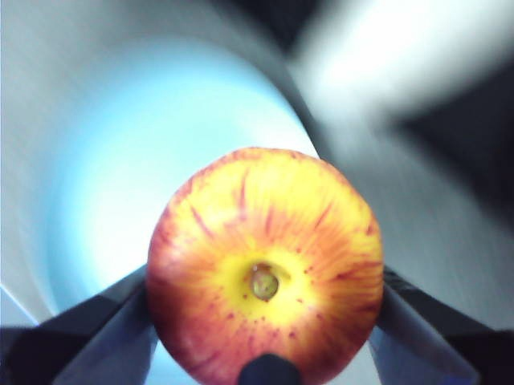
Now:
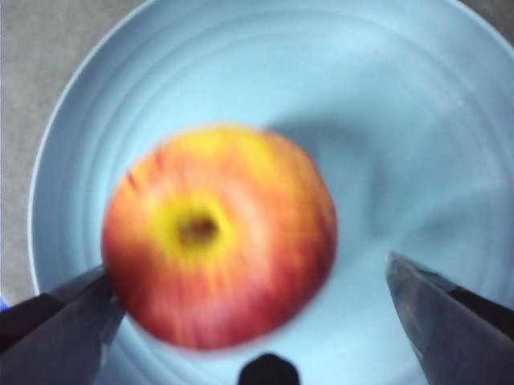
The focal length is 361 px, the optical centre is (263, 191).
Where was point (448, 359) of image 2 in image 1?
on the gripper
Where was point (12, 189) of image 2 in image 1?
[18, 228]
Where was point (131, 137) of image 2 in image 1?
[87, 181]
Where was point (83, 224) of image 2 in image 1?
[63, 238]
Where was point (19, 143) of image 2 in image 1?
[20, 198]
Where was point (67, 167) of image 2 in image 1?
[50, 204]
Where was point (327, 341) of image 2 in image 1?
hidden
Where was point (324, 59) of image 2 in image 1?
[193, 119]
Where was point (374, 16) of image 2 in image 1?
[212, 92]
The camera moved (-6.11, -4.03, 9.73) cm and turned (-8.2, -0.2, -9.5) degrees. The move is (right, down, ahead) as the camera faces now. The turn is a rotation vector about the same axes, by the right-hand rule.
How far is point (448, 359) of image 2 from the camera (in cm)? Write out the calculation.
Match in image 1: it moves with the camera, so can't triangulate
Depth by eye ≈ 8.2 cm
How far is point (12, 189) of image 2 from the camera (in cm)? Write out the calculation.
Match in image 1: (18, 228)
Lens distortion: small
With the camera's turn undone = (18, 228) rotated by (8.2, 0.2, 9.5) degrees = (20, 136)
Shift in y = 136 - 189 = -53 px
Pixels from centre = 136 - 191 = -55 px
Depth = (focal length * move down - pixels from centre * move ahead) / shift = (361 * (-4.03) - (-55) * 9.73) / (-53) = (-1454.83 - (-535.15)) / (-53) = -919.68 / (-53) = 17.4 cm
